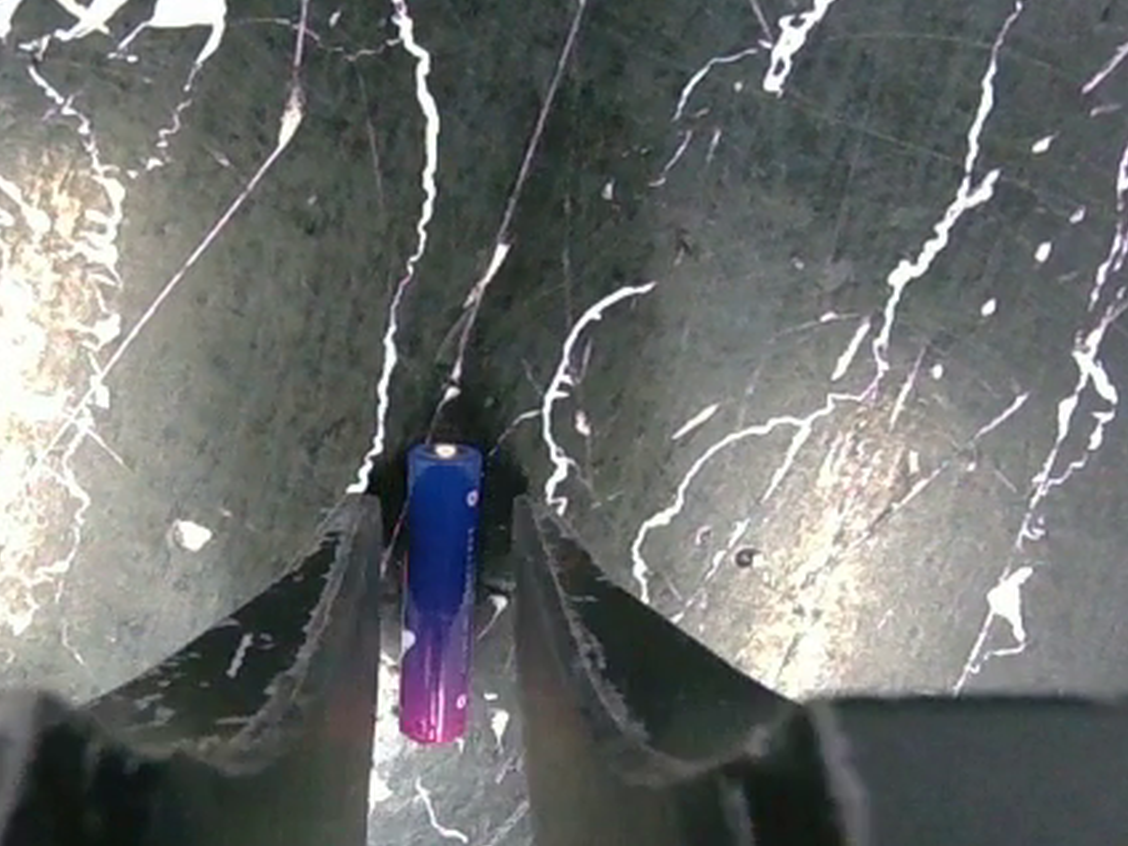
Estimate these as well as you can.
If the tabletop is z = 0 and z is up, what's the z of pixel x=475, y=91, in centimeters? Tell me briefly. It's 0.0 cm up.
